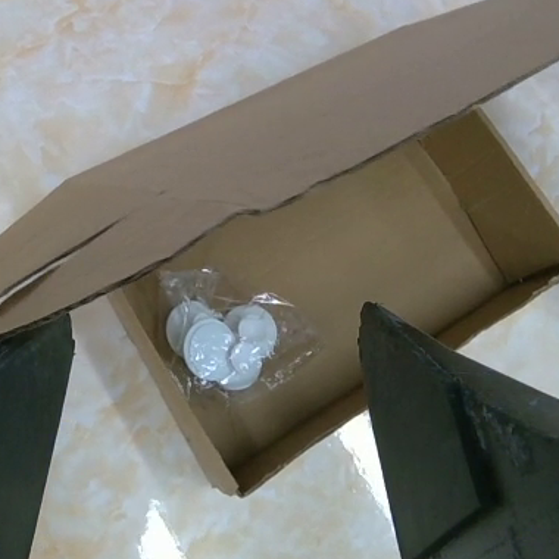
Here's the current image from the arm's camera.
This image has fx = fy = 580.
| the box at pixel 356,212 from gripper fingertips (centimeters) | 27.7 |
